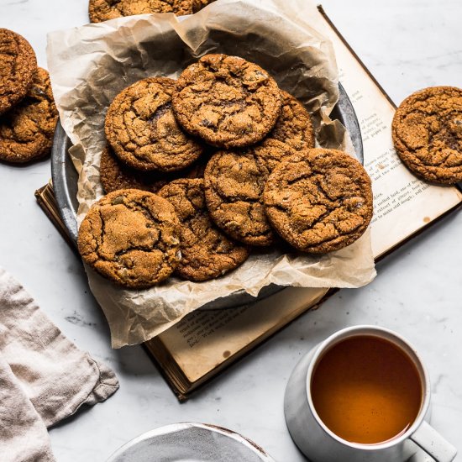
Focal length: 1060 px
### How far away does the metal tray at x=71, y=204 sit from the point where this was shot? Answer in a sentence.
Relative to the camera, the metal tray at x=71, y=204 sits at a depth of 774mm.

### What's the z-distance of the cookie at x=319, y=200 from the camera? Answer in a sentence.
The cookie at x=319, y=200 has a depth from the camera of 770mm.

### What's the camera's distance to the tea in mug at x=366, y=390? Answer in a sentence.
The tea in mug at x=366, y=390 appears at a camera distance of 764mm.

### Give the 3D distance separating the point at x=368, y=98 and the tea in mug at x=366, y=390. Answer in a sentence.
The segment joining the point at x=368, y=98 and the tea in mug at x=366, y=390 has a length of 241mm.

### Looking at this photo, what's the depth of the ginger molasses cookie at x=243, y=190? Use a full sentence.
The distance between the camera and the ginger molasses cookie at x=243, y=190 comes out to 778mm.

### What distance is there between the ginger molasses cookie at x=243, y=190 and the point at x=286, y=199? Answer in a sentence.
Between the ginger molasses cookie at x=243, y=190 and the point at x=286, y=199, the distance is 35mm.

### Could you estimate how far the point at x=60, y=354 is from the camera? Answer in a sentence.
Looking through the camera, the point at x=60, y=354 is about 825mm away.

